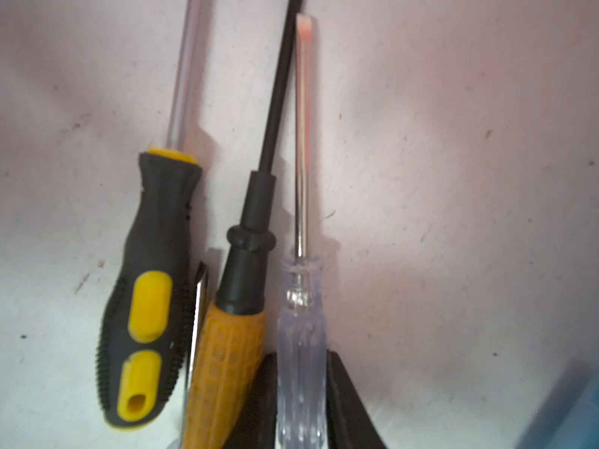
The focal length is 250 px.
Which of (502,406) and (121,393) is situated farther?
(502,406)

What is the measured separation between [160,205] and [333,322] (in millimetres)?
71

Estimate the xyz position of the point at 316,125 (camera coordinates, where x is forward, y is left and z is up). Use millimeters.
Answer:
(86, -6, 32)

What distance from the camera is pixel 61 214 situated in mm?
92

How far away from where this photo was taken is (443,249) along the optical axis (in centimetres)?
9.0

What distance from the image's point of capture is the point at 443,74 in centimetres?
8.3

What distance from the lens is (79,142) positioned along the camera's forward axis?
0.289 feet

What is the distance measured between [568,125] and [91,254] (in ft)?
0.566

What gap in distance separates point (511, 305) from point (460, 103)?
0.070 metres

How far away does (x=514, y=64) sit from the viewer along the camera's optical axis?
82 mm

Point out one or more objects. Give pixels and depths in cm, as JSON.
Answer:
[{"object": "black-and-yellow screwdriver", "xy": [148, 296], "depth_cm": 7.5}]

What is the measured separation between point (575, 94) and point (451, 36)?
0.045 meters

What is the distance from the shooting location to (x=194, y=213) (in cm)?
9.0

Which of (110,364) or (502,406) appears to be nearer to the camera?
(110,364)

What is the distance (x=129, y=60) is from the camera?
0.084 m

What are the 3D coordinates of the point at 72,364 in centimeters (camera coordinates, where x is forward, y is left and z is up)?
(10.0, 9.1, -5.3)

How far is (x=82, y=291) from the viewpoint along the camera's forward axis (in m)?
0.096
